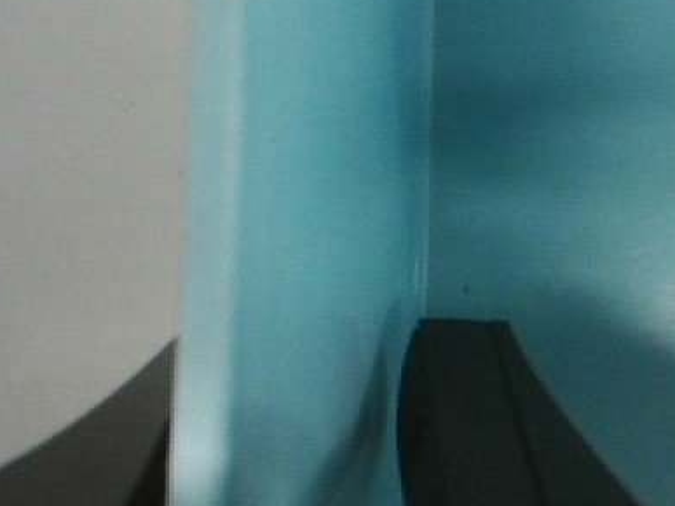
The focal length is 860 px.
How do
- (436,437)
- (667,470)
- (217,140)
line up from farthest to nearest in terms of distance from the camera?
(667,470) > (436,437) > (217,140)

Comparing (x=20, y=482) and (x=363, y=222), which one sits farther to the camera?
(x=363, y=222)

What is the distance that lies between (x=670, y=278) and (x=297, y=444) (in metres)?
0.095

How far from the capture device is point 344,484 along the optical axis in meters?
0.096

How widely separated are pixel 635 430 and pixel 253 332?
0.342ft

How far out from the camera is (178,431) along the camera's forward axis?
6.4cm

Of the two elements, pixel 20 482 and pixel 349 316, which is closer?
pixel 20 482

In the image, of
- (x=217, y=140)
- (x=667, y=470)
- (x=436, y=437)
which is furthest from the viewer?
(x=667, y=470)

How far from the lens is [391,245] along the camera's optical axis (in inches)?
4.95

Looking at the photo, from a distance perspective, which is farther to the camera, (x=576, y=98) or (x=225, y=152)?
(x=576, y=98)

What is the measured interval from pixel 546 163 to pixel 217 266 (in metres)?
0.106

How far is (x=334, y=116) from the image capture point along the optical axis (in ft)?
0.298

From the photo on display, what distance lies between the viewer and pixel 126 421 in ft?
0.278

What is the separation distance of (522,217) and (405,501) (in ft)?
0.229

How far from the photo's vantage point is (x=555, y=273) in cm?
15.5

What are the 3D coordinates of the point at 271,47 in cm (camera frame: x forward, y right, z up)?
(6.9, -0.5, 1.7)

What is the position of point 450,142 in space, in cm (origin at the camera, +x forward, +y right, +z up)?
(15.9, 2.1, 2.1)

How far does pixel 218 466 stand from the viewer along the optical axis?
65 mm

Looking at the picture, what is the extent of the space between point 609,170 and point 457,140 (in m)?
0.028

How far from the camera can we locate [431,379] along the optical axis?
9.8 centimetres

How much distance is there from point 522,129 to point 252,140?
0.331 ft

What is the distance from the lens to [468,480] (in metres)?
0.079

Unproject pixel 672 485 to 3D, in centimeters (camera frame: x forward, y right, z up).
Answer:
(15.0, 5.6, -3.9)
